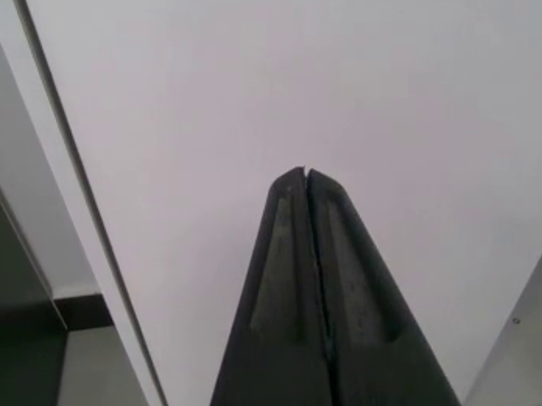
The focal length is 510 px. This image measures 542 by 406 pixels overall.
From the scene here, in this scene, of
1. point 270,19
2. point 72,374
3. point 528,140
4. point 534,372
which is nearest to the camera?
point 270,19

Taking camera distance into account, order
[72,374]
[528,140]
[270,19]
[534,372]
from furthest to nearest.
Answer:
[72,374] > [534,372] > [528,140] > [270,19]

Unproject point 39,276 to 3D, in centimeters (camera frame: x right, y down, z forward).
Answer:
(-31.2, 9.9, 68.2)

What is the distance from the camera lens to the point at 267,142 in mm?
233

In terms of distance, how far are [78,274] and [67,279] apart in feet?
0.061

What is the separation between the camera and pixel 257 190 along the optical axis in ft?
0.835

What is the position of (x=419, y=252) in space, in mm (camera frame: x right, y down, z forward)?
(87, 29, 300)

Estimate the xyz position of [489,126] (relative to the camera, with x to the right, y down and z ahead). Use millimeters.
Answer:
(103, -36, 240)

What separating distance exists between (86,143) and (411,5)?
148 millimetres

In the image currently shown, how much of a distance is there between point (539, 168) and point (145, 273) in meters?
0.221

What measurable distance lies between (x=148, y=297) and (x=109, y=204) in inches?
3.22

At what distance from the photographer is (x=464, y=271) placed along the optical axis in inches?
12.50

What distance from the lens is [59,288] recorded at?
0.709 meters

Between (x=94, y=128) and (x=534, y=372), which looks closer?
(x=94, y=128)

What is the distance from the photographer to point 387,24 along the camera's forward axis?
199 mm

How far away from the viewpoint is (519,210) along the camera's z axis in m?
0.283

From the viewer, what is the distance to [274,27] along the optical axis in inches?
7.64

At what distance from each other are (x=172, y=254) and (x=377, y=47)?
0.513 feet

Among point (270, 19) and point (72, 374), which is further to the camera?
point (72, 374)

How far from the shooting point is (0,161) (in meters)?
0.559

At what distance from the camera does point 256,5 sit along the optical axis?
18.7cm

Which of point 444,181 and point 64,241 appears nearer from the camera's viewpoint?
point 444,181

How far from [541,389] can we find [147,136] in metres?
0.514
